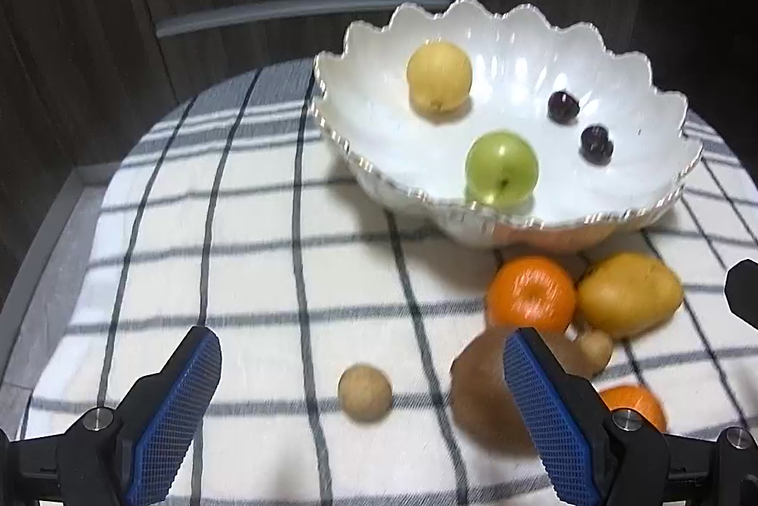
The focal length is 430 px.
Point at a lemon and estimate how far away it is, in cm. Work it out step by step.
Location: (439, 71)
Edges: (406, 77), (472, 77)
Apparent span = 472 - 406 = 66 px
Actual span ≈ 5.2 cm
Depth = focal length × actual span / apparent span = 430 × 5.2 / 66 = 33.9 cm
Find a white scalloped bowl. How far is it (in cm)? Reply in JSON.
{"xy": [408, 160], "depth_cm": 31.5}
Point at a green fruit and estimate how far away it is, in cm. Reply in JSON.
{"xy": [501, 167], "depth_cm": 24.8}
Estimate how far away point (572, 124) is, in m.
0.34
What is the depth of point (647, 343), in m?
0.21
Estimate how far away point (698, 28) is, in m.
0.51
